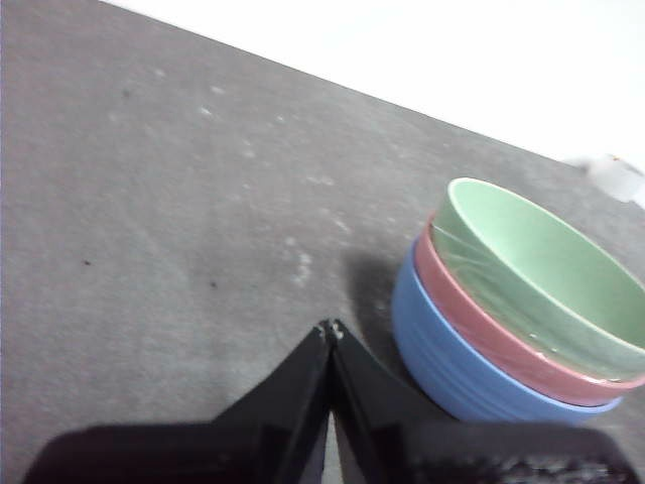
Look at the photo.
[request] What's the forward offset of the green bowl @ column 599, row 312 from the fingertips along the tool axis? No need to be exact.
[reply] About 16 centimetres.
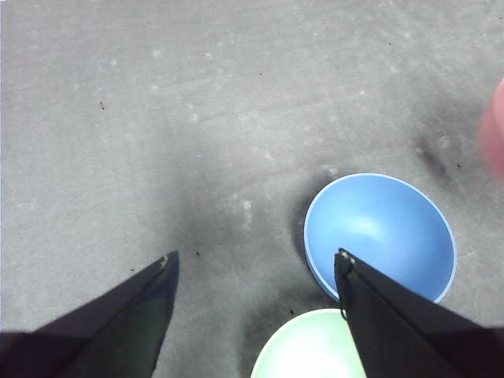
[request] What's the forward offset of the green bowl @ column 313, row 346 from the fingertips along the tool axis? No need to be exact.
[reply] About 17 centimetres.
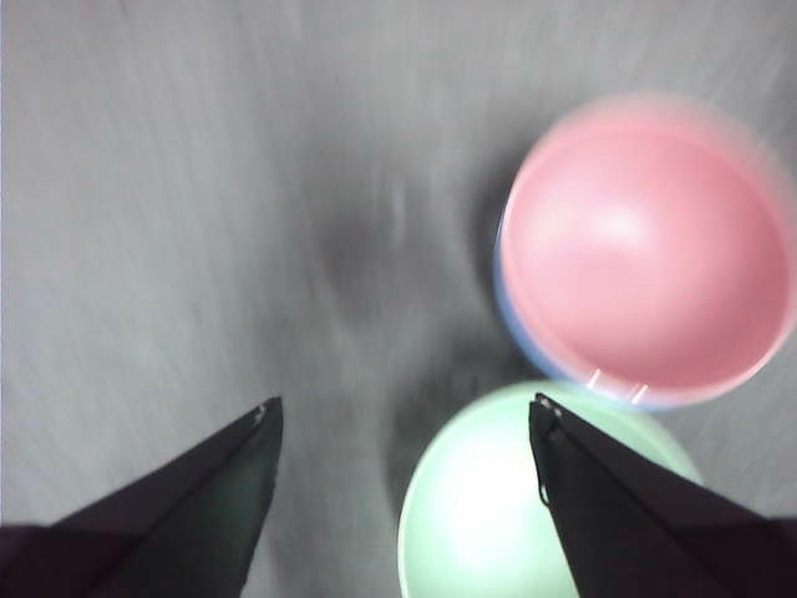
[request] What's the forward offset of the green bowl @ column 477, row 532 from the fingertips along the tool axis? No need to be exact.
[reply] About 14 centimetres.
